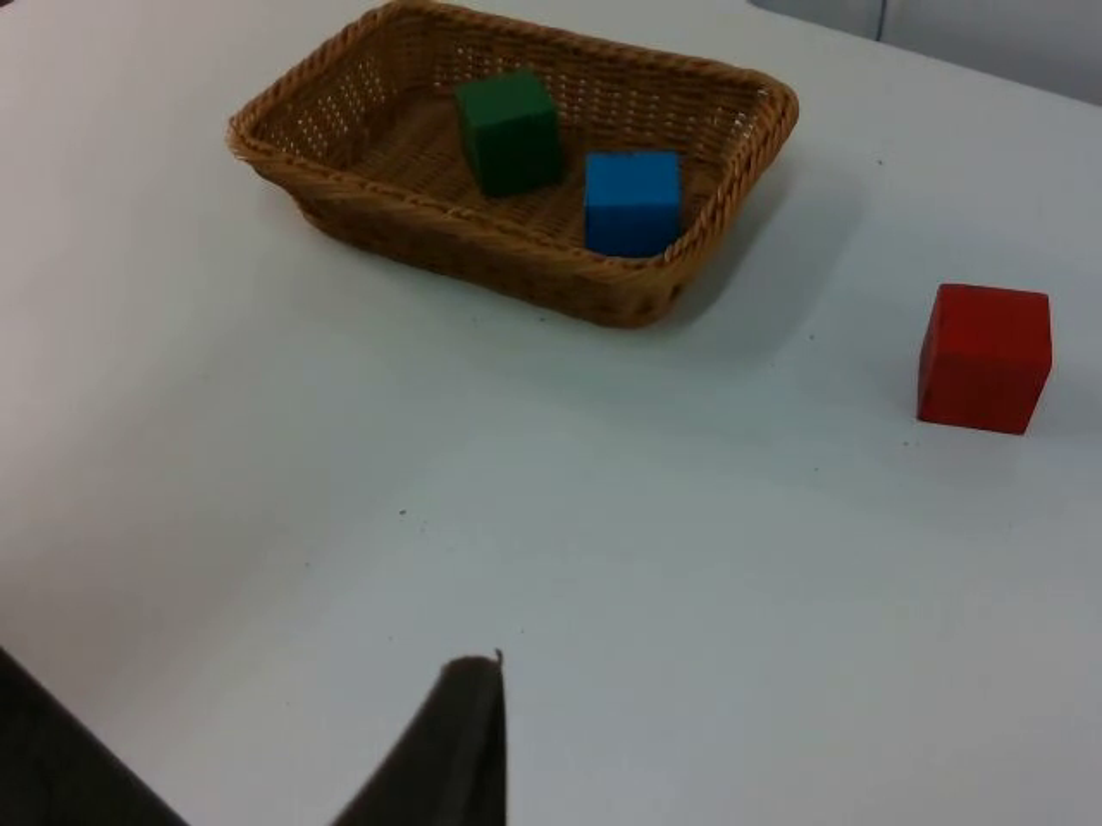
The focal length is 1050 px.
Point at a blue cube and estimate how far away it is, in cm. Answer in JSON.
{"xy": [632, 188], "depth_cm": 54.8}
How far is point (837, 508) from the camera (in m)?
0.48
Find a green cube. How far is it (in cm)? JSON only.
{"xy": [507, 110], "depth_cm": 60.6}
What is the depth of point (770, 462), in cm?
50.4
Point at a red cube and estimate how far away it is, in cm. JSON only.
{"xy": [985, 362], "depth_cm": 47.5}
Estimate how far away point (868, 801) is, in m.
0.39
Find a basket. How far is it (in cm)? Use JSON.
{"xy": [353, 129], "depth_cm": 67.5}
